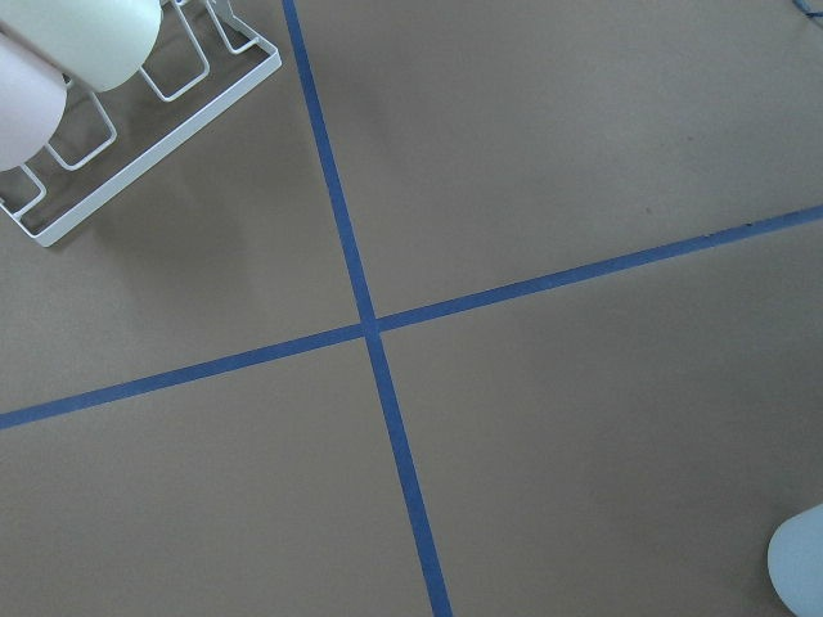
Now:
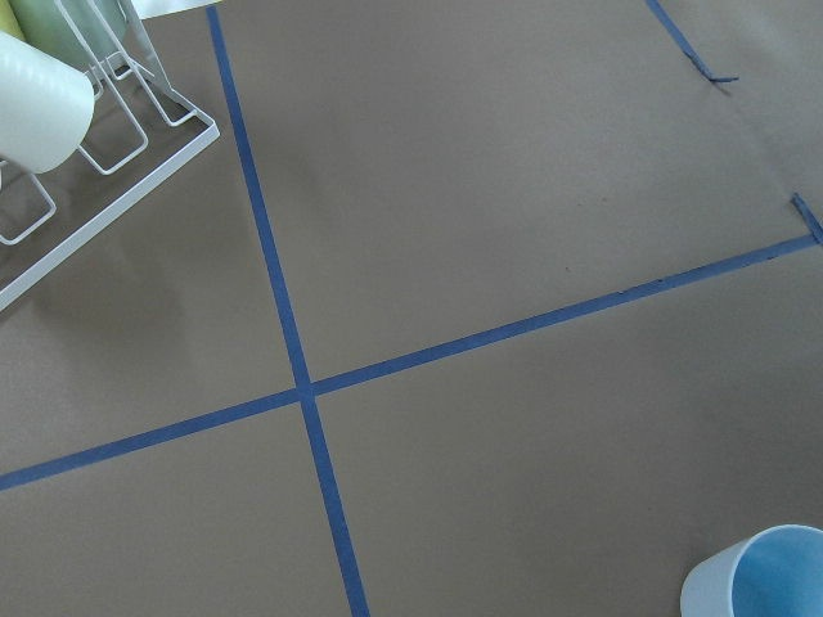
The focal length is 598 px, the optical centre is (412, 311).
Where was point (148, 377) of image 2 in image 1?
[210, 307]
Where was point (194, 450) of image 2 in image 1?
[257, 381]
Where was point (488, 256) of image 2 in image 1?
[563, 194]
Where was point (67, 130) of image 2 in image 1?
[133, 44]
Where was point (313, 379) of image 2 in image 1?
[378, 315]
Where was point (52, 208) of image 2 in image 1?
[112, 135]
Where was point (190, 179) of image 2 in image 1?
[252, 108]
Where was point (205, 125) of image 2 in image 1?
[266, 53]
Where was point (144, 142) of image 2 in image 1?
[205, 69]
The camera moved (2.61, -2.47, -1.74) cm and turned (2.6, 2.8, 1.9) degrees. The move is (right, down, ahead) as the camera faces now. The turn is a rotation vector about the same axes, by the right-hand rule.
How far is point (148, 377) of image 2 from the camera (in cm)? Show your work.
Same point in image 1: (210, 307)
Lens distortion: small
Without the rotation = (210, 307) rotated by (-2.6, -2.8, -1.9) degrees = (177, 342)
Disparity in y = 342 - 377 = -35 px
Pixels from centre = 342 - 311 = 31 px
Depth = (focal length * move down - pixels from centre * move ahead) / disparity = (598 * (-2.47) - 31 * (-1.74)) / (-35) = (-1477.06 - (-53.94)) / (-35) = -1423.12 / (-35) = 40.7 cm
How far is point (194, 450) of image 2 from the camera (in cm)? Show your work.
Same point in image 1: (257, 381)
Lens distortion: small
Without the rotation = (257, 381) rotated by (-2.6, -2.8, -1.9) degrees = (227, 416)
Disparity in y = 416 - 450 = -34 px
Pixels from centre = 416 - 311 = 105 px
Depth = (focal length * move down - pixels from centre * move ahead) / disparity = (598 * (-2.47) - 105 * (-1.74)) / (-34) = (-1477.06 - (-182.7)) / (-34) = -1294.36 / (-34) = 38.1 cm
